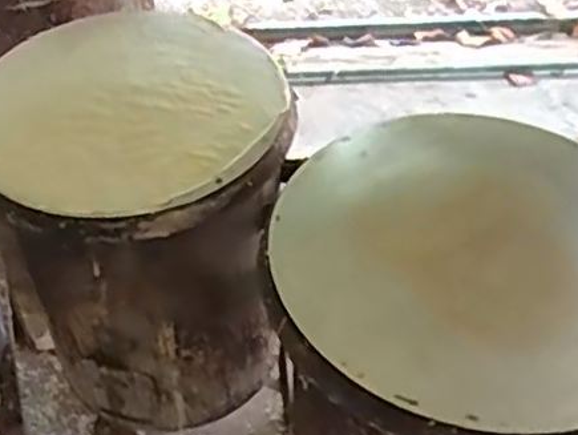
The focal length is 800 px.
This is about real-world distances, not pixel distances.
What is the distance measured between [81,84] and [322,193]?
1.098 feet

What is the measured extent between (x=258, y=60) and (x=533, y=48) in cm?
175.2

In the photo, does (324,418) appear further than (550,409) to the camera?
Yes

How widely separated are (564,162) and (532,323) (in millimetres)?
234

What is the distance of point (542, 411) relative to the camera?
0.68 meters

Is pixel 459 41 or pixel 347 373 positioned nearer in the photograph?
pixel 347 373

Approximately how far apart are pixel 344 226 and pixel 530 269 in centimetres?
17.9

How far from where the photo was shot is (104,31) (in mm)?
1057

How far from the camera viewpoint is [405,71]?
8.057ft

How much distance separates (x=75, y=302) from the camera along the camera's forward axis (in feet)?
3.20

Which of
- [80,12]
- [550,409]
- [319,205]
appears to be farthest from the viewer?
[80,12]

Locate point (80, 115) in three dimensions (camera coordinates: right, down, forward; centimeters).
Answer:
(-24.5, -12.1, 91.9)

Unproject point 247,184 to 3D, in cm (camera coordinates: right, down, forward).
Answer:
(-4.7, -3.7, 89.6)

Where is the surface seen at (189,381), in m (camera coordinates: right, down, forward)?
(-0.142, 0.231, 1.122)

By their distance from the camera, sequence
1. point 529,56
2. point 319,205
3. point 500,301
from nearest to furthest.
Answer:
point 500,301
point 319,205
point 529,56

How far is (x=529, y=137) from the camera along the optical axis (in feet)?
3.05

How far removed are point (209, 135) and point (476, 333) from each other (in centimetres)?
37.1

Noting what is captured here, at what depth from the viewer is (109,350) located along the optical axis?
3.479 feet

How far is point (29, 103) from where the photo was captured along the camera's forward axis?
95.3 centimetres

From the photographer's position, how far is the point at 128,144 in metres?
0.88

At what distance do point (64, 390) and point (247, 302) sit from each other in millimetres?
699

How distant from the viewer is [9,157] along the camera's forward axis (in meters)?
0.88

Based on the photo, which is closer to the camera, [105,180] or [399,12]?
[105,180]
